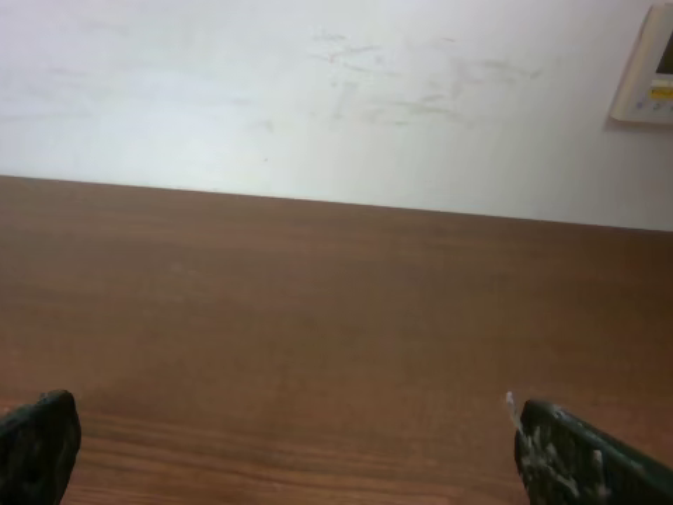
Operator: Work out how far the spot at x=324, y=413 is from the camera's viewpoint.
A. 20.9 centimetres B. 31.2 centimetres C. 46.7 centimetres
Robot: B.
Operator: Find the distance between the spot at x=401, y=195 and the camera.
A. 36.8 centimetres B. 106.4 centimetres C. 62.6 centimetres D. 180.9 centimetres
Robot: C.
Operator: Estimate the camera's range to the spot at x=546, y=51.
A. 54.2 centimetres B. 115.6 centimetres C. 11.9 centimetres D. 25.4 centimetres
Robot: A.
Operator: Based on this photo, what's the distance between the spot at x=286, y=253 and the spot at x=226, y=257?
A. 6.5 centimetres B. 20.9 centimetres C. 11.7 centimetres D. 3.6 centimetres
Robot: A.
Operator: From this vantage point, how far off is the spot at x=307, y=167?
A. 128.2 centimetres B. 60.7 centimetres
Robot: B.
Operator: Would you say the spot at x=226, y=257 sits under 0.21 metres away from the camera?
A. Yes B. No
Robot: B.
